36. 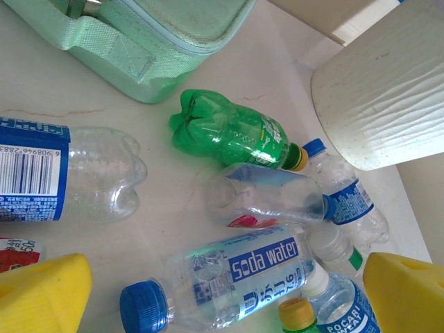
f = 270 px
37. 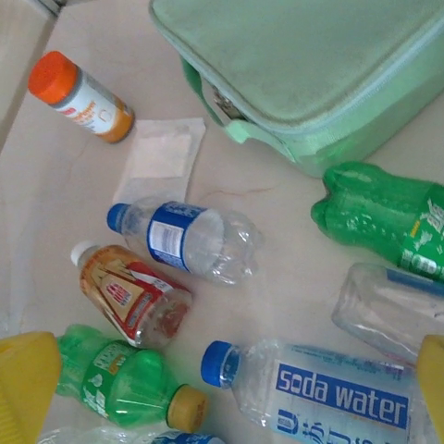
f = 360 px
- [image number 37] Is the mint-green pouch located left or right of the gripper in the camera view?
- right
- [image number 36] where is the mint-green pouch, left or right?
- left
